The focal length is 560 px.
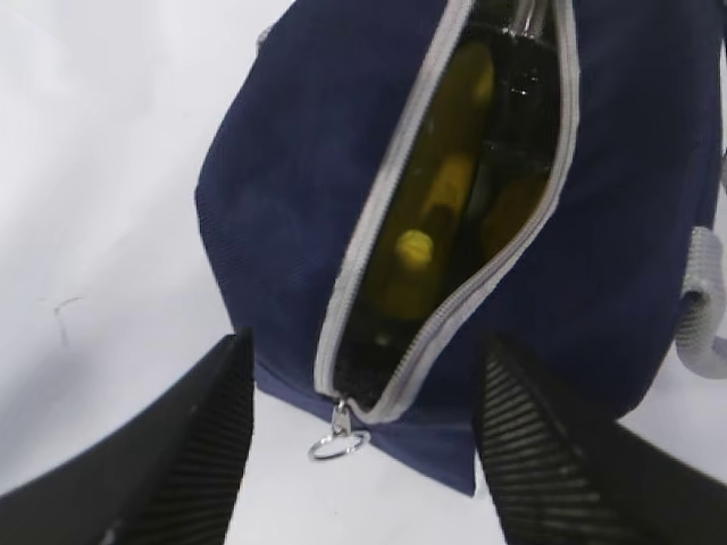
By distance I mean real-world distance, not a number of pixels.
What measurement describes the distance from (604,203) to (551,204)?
0.02 metres

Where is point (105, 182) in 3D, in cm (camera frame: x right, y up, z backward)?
(-20.0, 5.3, -43.0)

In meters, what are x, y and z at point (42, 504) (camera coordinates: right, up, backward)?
(-0.036, -0.028, -0.063)

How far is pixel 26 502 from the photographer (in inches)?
2.50

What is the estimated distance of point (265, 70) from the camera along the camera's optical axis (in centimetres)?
18.0

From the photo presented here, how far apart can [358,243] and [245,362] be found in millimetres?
65

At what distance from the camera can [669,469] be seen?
0.07 m

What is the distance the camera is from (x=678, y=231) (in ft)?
0.51

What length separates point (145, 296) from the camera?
1.235 feet

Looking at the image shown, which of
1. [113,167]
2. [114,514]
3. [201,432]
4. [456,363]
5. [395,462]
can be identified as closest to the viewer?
[114,514]

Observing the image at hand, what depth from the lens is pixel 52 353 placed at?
1.181ft

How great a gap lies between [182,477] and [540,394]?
0.06 metres

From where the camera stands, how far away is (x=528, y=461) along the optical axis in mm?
88

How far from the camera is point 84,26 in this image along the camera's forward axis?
1.731 feet

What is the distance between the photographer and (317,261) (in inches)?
6.78

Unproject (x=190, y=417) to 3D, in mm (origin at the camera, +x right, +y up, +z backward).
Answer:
(-26, -25, -84)

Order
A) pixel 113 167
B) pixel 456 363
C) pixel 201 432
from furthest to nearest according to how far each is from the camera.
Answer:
pixel 113 167
pixel 456 363
pixel 201 432

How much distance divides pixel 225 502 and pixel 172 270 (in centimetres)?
30.6

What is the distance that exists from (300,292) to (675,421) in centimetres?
25.0

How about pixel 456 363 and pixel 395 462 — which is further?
pixel 395 462

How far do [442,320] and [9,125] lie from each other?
1.524ft

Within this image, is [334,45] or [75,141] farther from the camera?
[75,141]

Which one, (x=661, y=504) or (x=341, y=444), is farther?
(x=341, y=444)
